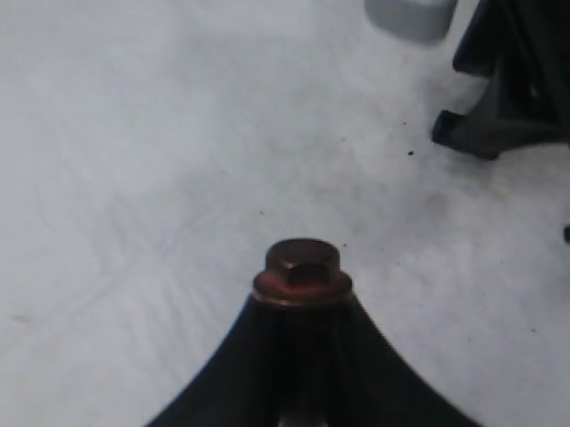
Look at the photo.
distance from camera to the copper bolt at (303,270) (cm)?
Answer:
10.1 centimeters.
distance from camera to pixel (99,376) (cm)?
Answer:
27.0 centimeters.
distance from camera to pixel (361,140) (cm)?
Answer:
29.0 centimeters.
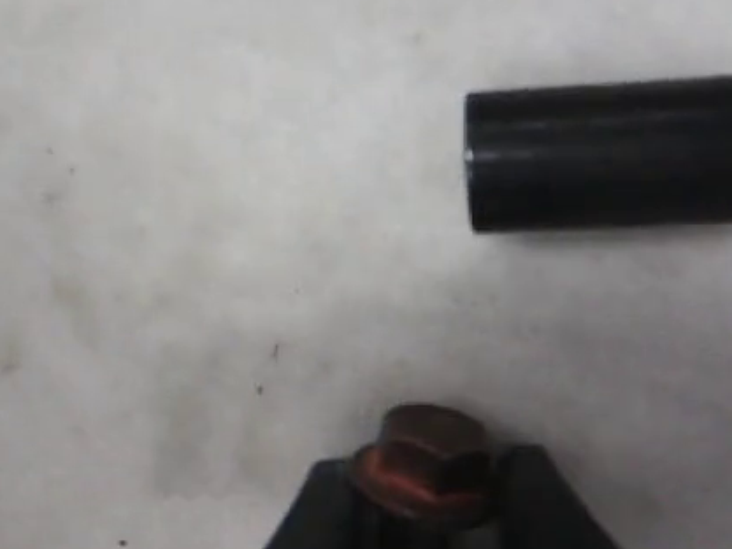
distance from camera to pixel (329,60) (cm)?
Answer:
11.5 centimeters.
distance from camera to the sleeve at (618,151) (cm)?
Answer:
9.8 centimeters.
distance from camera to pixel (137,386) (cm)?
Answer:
12.6 centimeters.
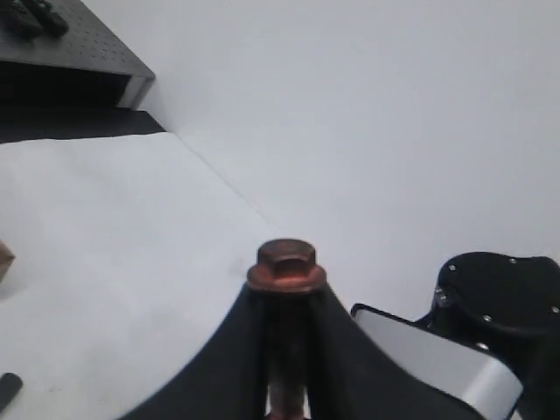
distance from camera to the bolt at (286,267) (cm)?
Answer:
10.2 centimeters.
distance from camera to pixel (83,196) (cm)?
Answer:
55.5 centimeters.
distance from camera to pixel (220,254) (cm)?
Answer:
65.1 centimeters.
